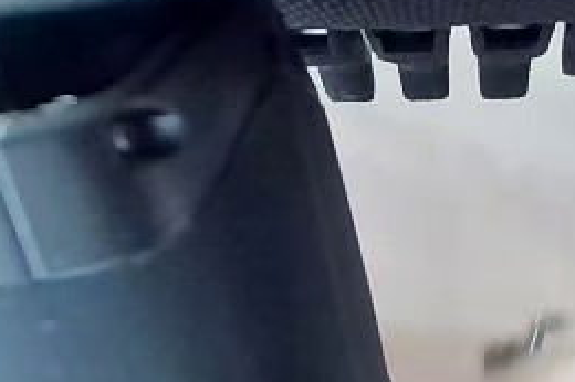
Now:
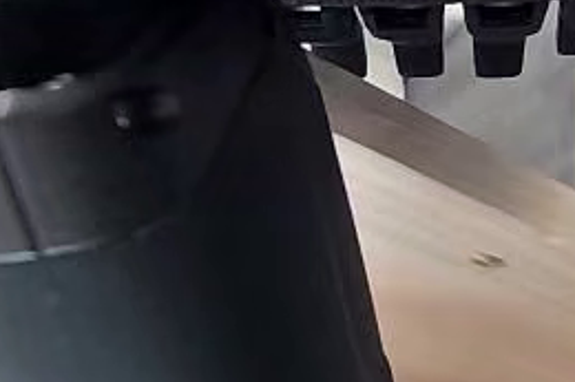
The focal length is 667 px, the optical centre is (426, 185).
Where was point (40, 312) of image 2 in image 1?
on the gripper
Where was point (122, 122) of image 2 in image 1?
on the gripper
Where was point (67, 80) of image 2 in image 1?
on the gripper
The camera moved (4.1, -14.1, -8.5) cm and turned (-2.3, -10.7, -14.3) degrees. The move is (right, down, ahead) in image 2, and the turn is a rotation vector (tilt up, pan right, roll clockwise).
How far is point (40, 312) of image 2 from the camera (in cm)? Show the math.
In image 1: it moves with the camera, so can't triangulate
Estimated depth ~ 5.4 cm
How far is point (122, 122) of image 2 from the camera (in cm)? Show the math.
In image 1: it moves with the camera, so can't triangulate
Estimated depth ~ 5.0 cm
